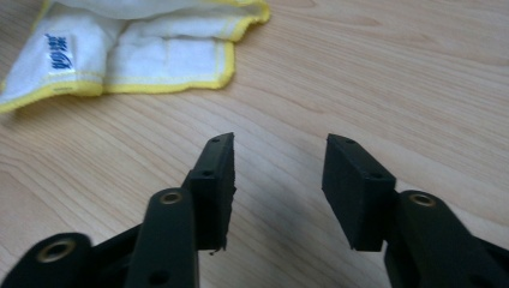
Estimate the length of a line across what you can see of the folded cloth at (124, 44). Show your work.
True size ≈ 13.2 cm
Edges: (17, 57), (244, 31)
Size in pixels = √((244 − 17)² + (57 − 31)²) = 228 px
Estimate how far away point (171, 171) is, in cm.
13.5
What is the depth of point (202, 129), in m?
0.147
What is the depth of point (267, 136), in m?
0.143
